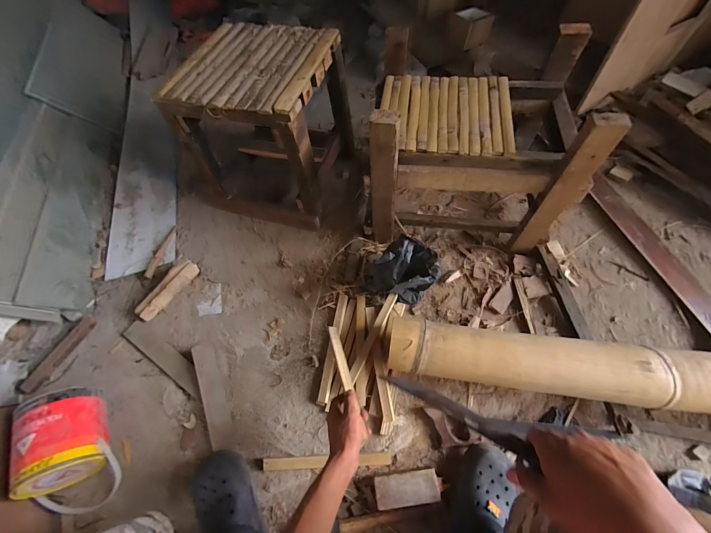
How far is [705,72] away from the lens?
3.510 ft

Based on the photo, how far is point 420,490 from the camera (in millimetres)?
627

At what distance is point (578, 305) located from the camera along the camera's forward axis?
0.777 meters

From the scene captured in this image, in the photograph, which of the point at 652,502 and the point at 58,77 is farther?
the point at 58,77

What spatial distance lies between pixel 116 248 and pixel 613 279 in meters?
1.480

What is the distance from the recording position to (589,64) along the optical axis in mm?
1181

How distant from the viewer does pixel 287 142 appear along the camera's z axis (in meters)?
0.730

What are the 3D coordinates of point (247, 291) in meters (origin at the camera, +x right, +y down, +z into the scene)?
(-0.315, 0.074, 0.893)

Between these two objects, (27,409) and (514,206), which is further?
(514,206)

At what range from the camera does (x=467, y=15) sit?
131.3cm

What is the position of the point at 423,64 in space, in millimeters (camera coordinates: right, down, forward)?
(299, -888, 1346)

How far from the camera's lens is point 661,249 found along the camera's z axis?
32.73 inches

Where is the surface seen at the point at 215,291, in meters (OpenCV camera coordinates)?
(-0.414, 0.073, 0.904)

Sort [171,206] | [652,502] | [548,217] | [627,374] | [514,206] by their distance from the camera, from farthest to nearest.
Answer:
[171,206]
[514,206]
[548,217]
[627,374]
[652,502]

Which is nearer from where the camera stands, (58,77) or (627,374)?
(627,374)

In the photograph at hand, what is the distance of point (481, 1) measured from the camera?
1472 millimetres

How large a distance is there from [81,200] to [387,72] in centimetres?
109.1

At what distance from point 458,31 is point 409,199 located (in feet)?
2.824

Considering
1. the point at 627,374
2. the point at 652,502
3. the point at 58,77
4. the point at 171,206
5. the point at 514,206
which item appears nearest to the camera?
the point at 652,502

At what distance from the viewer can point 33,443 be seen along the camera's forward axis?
0.581m

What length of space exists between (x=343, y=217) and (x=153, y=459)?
0.776 m

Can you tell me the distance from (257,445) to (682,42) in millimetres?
1848

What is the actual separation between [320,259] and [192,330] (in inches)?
15.99
